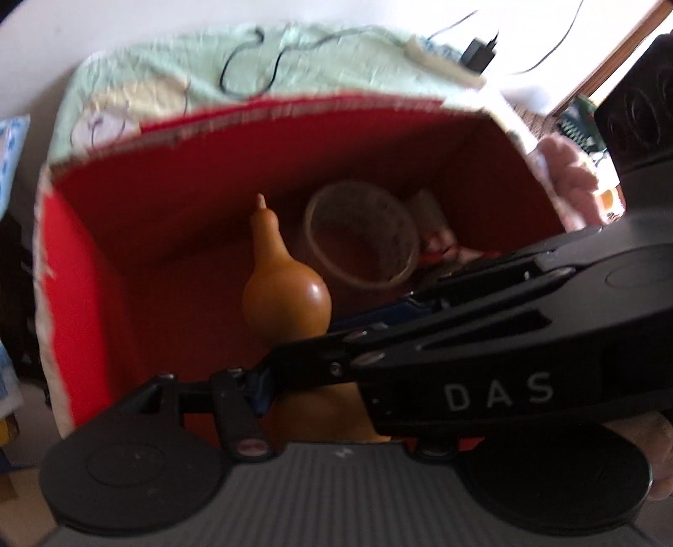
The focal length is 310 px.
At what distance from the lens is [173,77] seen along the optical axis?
0.28 metres

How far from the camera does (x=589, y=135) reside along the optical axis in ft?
2.72

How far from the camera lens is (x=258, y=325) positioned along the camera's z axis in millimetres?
116

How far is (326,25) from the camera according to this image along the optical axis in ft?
1.38

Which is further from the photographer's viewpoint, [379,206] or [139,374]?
[379,206]

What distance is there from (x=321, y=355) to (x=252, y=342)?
125 millimetres

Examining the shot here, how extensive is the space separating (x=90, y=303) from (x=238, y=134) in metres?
0.12

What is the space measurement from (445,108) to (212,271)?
19.9cm

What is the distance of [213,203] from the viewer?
0.17 m

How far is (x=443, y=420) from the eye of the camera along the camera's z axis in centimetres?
6.2

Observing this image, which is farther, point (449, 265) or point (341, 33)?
point (341, 33)

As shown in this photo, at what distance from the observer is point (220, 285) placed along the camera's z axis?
214 millimetres

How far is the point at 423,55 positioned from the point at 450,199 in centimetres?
36.6

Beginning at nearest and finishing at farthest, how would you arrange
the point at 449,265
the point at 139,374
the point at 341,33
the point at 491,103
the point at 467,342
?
the point at 467,342
the point at 139,374
the point at 449,265
the point at 341,33
the point at 491,103

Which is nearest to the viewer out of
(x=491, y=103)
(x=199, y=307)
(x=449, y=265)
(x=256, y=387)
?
(x=256, y=387)

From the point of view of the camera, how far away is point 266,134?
138mm

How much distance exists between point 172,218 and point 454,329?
0.540 feet

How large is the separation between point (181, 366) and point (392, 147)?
0.675 ft

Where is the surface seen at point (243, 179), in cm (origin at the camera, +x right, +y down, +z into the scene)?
(-5.8, -5.6, 16.3)

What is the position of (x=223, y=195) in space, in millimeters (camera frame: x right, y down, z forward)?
(-71, -49, 167)

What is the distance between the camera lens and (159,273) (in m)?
0.20

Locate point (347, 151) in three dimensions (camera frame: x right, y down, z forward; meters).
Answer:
(0.000, -0.078, 0.182)
